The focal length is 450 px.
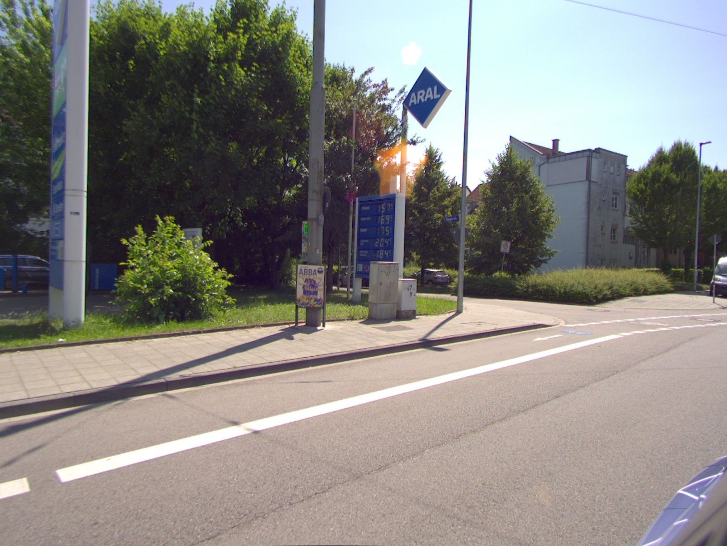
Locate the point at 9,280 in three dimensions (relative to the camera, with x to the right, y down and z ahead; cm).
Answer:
(-1340, 27, 1614)

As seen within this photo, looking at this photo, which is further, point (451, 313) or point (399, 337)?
point (451, 313)

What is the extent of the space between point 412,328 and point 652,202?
32.0m

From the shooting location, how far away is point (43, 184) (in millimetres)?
18745

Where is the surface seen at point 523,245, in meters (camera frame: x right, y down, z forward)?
(9.17, -1.51, 26.80)

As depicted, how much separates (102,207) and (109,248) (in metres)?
9.77

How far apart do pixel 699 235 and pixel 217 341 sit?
124 feet

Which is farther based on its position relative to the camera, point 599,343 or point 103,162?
point 103,162

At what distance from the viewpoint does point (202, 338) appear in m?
7.73

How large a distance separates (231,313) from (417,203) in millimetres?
25510

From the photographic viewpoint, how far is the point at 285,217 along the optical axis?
1703 cm

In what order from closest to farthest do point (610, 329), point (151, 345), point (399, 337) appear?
point (151, 345)
point (399, 337)
point (610, 329)

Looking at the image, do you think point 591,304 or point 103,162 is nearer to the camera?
point 103,162

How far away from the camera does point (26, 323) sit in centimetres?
831

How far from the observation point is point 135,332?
7483 mm

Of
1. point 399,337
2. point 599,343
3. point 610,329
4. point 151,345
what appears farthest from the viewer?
point 610,329

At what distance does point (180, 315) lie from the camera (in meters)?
9.18

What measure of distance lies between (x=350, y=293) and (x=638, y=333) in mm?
8626

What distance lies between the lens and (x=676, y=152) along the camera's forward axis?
34545 mm

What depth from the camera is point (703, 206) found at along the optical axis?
115 ft

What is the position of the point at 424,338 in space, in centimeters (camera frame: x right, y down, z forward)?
(119, 125, 911)

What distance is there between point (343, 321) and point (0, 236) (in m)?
26.3

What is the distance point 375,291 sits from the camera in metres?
11.1
